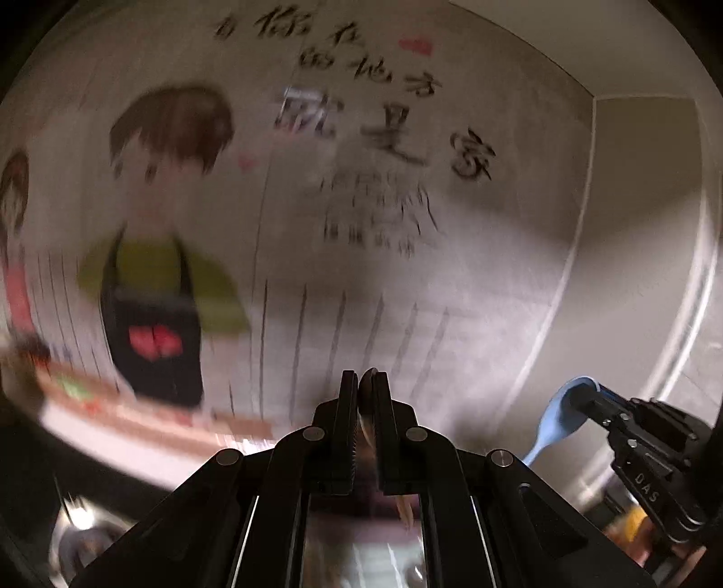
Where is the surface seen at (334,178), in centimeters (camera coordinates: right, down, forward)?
(-2.6, -11.8, 23.9)

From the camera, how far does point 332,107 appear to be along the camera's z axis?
0.210 metres

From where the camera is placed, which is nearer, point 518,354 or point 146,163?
point 146,163

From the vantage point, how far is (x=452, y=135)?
0.235 metres

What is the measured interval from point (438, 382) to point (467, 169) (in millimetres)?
268

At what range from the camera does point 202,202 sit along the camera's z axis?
226 millimetres

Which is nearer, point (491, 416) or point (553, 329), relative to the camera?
point (553, 329)

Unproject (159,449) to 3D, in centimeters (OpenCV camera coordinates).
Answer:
(-33.4, 23.6, 32.0)

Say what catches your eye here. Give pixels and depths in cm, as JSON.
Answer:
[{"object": "mural", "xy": [172, 235], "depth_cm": 23.1}]

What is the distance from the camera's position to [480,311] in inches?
12.71

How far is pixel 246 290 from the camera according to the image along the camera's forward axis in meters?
0.268

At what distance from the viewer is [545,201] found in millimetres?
276

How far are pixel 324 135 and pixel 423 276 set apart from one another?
0.176 m

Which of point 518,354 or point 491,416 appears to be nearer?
point 518,354

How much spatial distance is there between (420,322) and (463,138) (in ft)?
0.693

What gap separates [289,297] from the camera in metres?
0.279

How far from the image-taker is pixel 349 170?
23.8 cm

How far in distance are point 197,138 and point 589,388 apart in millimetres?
385
